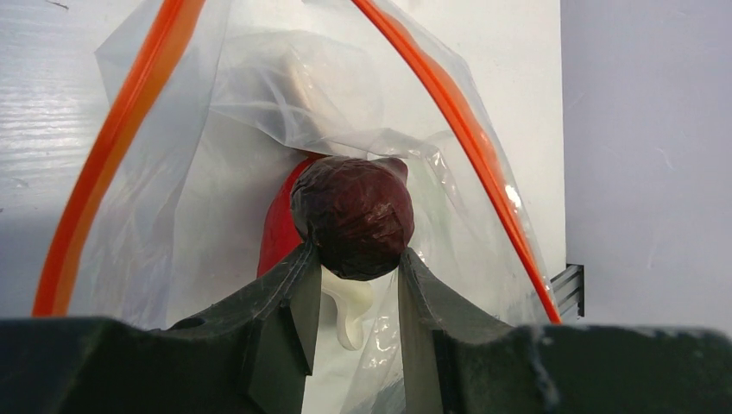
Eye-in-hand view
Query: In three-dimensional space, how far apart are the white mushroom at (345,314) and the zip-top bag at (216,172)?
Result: 14.1 centimetres
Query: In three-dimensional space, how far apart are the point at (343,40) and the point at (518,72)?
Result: 28.0 centimetres
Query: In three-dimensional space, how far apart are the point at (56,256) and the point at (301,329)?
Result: 15.6 centimetres
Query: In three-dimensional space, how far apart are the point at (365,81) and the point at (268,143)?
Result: 10.4 centimetres
